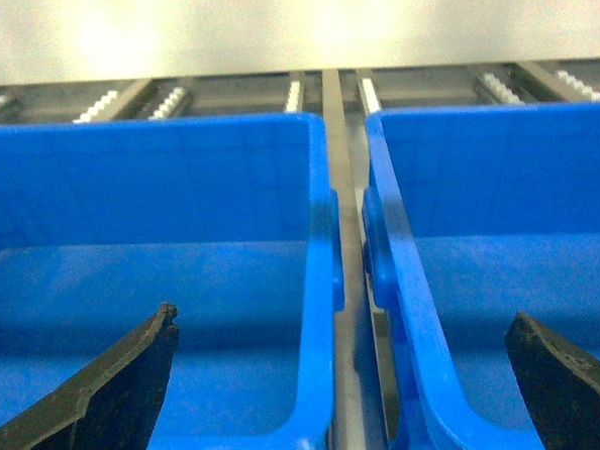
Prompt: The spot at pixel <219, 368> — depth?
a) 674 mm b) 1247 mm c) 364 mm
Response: c

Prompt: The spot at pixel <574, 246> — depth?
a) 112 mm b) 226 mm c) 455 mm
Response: c

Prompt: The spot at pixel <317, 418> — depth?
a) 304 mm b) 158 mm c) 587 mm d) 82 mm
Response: b

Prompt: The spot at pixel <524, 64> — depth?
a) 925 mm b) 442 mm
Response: a

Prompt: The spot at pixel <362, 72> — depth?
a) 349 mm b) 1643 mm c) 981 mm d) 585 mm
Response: c

